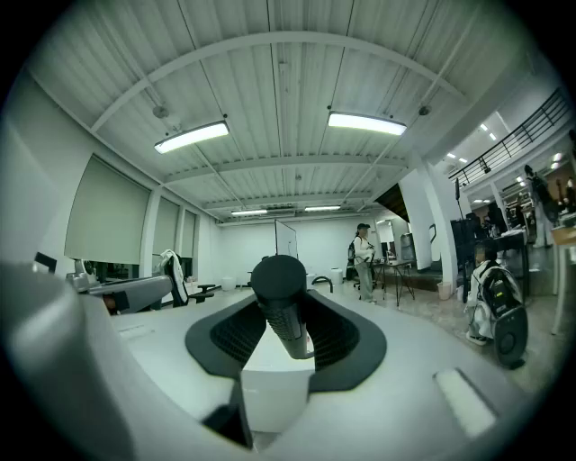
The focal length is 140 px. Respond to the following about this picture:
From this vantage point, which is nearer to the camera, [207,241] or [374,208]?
[207,241]

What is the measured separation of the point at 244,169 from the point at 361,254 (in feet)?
9.22

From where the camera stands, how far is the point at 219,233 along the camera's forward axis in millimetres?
5313

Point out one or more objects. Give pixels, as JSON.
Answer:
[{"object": "ribbed black handle", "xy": [283, 302]}]

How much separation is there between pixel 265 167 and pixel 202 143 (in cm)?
120.9

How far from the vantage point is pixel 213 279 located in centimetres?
455.1

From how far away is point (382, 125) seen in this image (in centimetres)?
138.6

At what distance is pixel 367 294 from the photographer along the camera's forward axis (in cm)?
228.5

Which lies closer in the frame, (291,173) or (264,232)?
(291,173)

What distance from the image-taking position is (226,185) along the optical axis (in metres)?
2.95

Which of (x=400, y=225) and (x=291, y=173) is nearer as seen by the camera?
(x=291, y=173)

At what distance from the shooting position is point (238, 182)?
3.25m

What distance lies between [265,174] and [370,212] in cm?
468.7

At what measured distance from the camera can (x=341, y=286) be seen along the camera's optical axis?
400.4 cm

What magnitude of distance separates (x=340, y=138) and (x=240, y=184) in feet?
8.29

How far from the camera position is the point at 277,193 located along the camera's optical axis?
399.1cm

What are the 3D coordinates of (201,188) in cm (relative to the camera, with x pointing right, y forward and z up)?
(-236.2, 326.6, 99.7)

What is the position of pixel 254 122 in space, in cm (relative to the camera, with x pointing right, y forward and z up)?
(-50.3, 169.9, 152.6)
